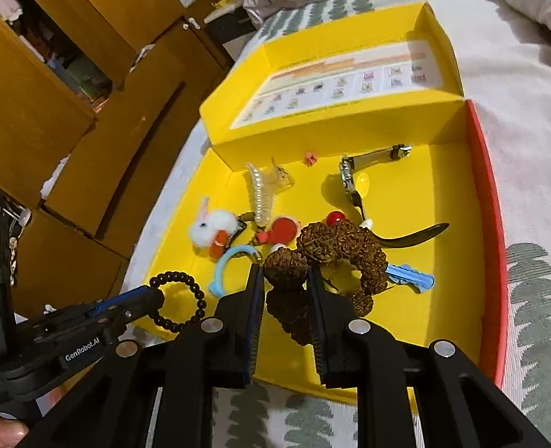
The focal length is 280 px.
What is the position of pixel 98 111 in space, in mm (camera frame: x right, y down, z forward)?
(-626, -376, 790)

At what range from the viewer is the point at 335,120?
27.9 centimetres

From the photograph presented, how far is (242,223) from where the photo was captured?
0.322 m

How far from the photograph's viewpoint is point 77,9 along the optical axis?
2.327ft

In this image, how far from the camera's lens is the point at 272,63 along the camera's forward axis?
1.609 ft

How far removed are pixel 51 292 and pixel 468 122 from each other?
1.313 metres

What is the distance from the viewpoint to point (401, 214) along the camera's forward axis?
9.26 inches

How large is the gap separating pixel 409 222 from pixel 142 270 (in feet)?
1.232

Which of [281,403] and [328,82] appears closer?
[281,403]

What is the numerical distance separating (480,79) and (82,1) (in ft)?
4.755

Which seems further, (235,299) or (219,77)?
(219,77)

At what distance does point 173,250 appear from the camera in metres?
0.324

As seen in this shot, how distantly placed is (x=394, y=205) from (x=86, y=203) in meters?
0.921

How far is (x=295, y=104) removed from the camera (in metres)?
0.334

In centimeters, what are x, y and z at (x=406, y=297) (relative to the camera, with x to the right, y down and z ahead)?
(9.9, 5.8, 19.5)

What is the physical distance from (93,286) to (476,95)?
132.0cm

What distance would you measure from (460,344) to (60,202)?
993mm

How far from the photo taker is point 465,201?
20.6cm

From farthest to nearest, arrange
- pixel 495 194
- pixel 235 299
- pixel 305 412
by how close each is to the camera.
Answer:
pixel 305 412 > pixel 495 194 > pixel 235 299

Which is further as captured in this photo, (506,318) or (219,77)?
(219,77)

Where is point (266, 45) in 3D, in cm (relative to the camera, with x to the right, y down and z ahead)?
(-2.1, -34.5, 47.4)

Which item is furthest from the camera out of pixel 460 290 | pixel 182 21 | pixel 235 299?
pixel 182 21

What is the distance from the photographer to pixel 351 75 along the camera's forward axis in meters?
0.322
